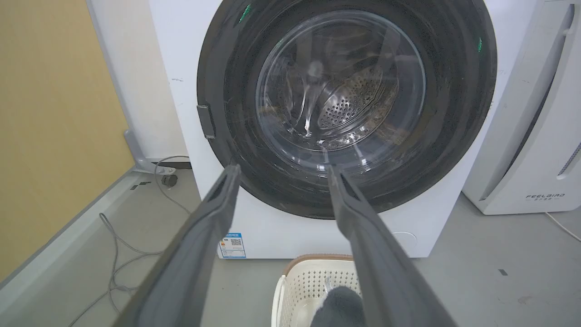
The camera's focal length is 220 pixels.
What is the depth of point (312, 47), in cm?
37.4
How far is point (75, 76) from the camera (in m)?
0.74
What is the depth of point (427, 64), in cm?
34.9
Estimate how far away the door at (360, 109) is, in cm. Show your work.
Real size ≈ 47.8 cm
Edges: (197, 109), (487, 109)
Size in the image = 487 - 197 = 290 px
Distance = focal length × real size / size in the image = 220 × 47.8 / 290 = 36.3 cm
